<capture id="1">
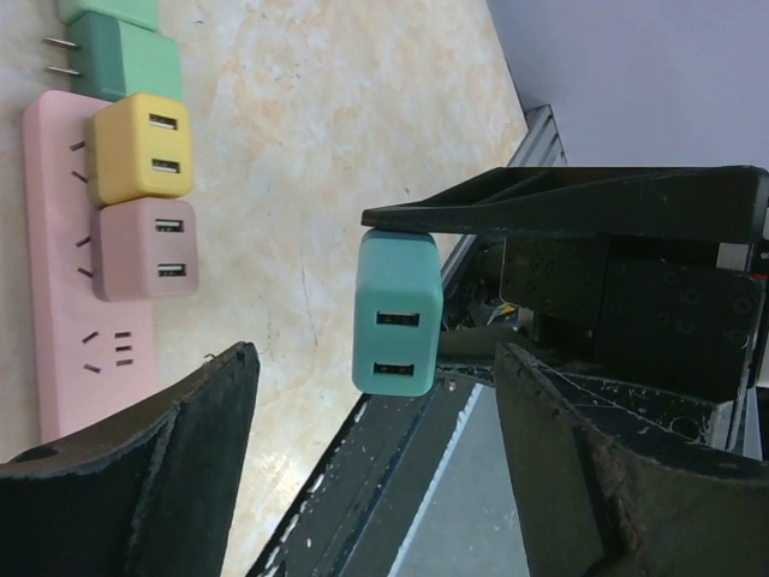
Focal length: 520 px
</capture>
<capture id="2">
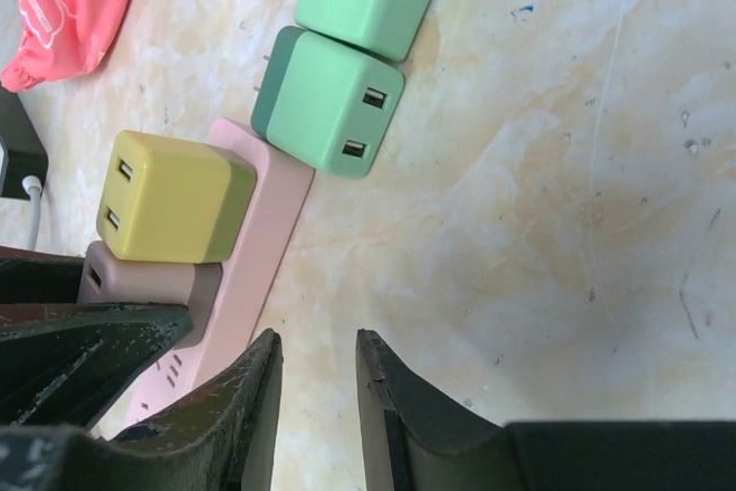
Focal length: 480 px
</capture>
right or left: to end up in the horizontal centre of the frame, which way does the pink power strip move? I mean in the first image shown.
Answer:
right
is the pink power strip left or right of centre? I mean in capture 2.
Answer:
left
